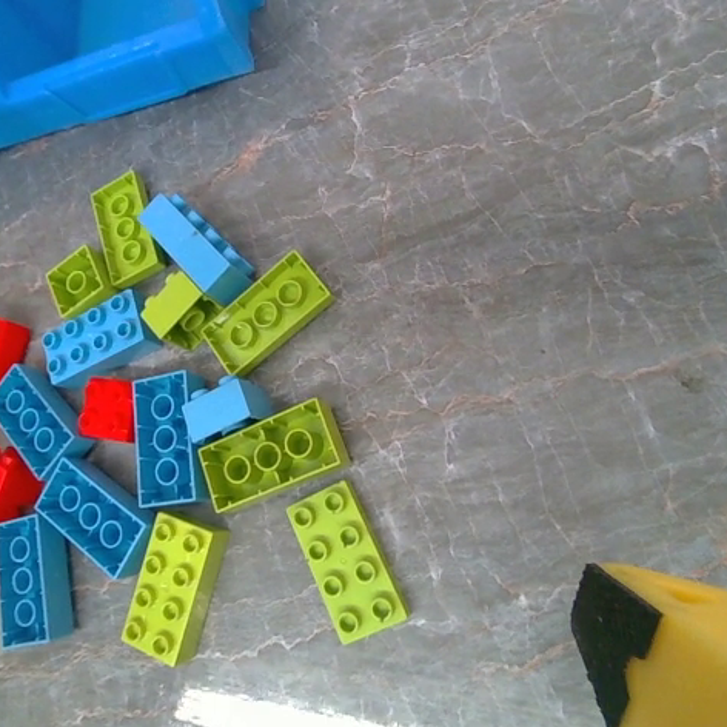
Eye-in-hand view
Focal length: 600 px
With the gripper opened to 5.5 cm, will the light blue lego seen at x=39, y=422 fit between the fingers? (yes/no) Yes.
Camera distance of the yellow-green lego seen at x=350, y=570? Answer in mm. 263 mm.
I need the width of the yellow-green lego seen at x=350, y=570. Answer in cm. 3.3 cm.
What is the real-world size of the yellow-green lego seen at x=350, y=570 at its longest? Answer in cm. 6.3 cm.
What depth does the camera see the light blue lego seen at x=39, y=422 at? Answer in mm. 327 mm.
